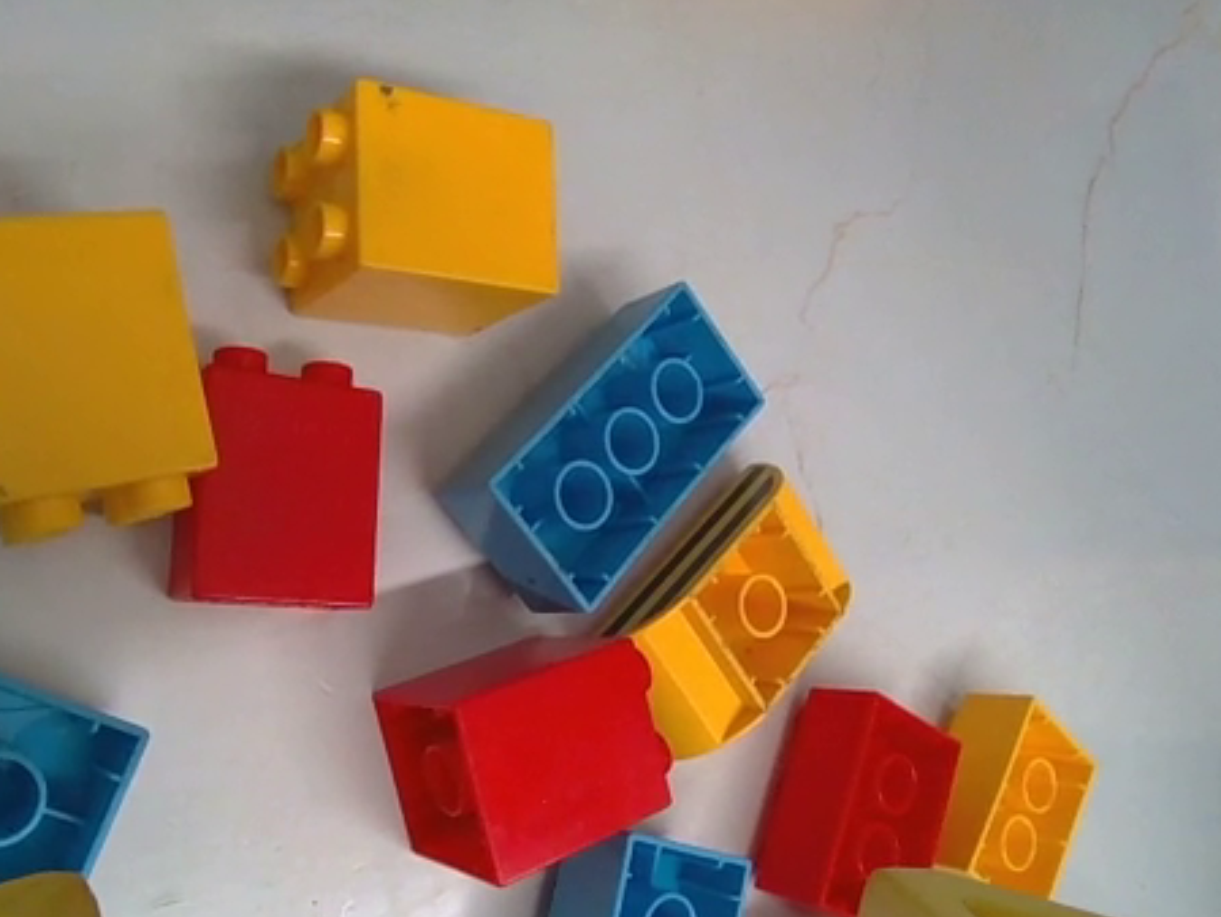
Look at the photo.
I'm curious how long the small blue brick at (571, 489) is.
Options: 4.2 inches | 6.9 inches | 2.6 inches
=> 2.6 inches
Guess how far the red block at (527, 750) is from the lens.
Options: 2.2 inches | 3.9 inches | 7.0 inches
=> 7.0 inches
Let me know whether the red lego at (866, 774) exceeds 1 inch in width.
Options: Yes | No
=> Yes
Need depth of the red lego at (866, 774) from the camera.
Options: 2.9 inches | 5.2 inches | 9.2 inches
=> 9.2 inches
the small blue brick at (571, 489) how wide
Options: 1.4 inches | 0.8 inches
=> 1.4 inches
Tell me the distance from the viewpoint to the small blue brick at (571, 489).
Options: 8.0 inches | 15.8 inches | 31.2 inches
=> 8.0 inches
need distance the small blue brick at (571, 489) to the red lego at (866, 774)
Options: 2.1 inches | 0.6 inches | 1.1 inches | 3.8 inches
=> 3.8 inches
